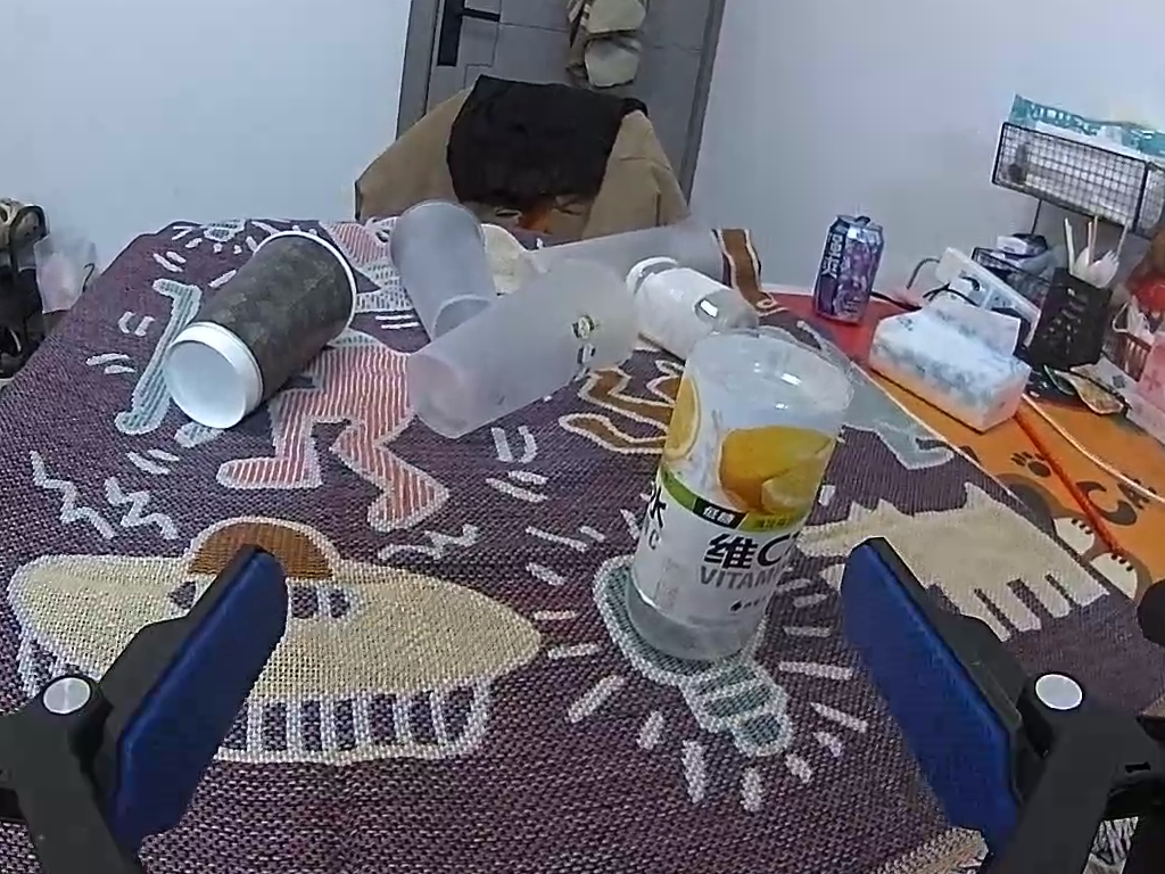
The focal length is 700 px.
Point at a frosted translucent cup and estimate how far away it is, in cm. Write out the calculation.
Position in the image: (570, 324)
Opposite edges: (497, 299), (543, 398)
Apparent size = √((543 - 497)² + (398 - 299)²) = 109 px
Actual size ≈ 6.9 cm
Depth = focal length · actual size / apparent size = 700 · 6.9 / 109 = 44.3 cm
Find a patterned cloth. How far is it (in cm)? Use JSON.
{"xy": [481, 848], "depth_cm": 18.8}
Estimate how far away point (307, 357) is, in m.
0.440
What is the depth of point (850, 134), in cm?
142.5
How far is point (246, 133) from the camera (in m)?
1.686
